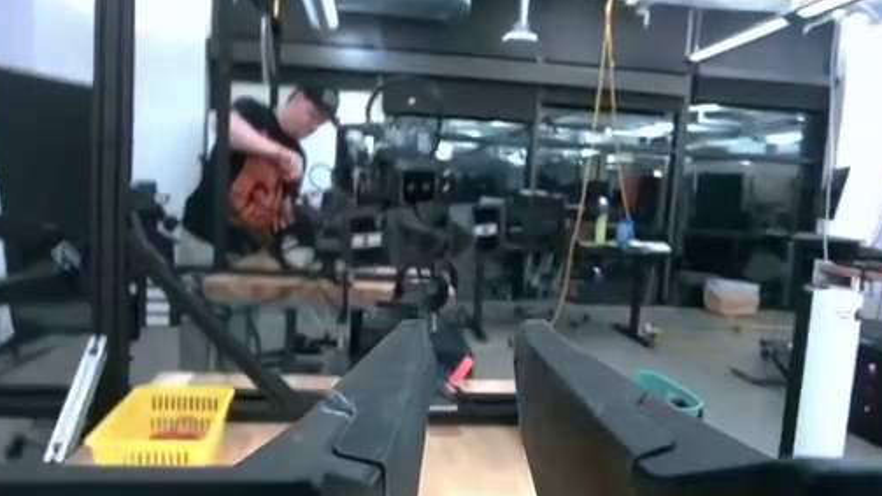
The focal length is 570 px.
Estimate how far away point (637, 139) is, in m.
4.725
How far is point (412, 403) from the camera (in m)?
0.076
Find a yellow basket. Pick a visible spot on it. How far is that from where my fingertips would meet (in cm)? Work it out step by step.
Where the fingertips would meet: pixel (481, 348), depth ~ 10.9 cm
Yellow basket: pixel (158, 414), depth ~ 66.8 cm
Forward = object depth - fingertip depth = 66.8 - 10.9 = 55.9 cm
Right of the fingertips ~ -32.4 cm
Down from the fingertips ~ 17.3 cm
Straight-line distance = sqrt(forward**2 + right**2 + down**2) = sqrt(55.9**2 + (-32.4)**2 + 17.3**2) = 66.9 cm
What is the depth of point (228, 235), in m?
1.953
